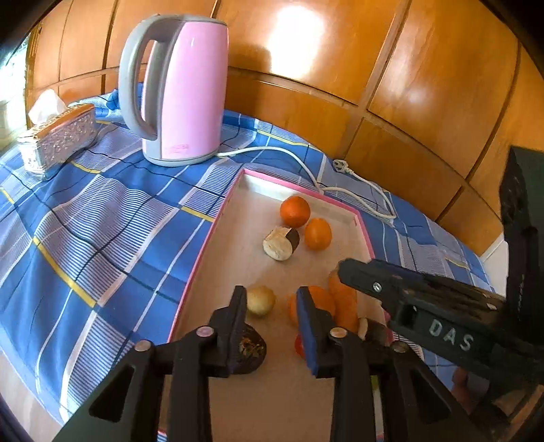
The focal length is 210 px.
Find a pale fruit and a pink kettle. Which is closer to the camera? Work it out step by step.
Pale fruit: at (260, 300), depth ≈ 16.0 cm
Pink kettle: at (186, 92), depth ≈ 21.6 cm
Compare the depths: 16.0 < 21.6
Closer: pale fruit
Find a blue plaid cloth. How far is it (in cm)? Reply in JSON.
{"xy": [102, 217], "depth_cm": 18.7}
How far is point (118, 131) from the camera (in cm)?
33.3
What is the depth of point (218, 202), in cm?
26.1
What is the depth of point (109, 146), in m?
0.295
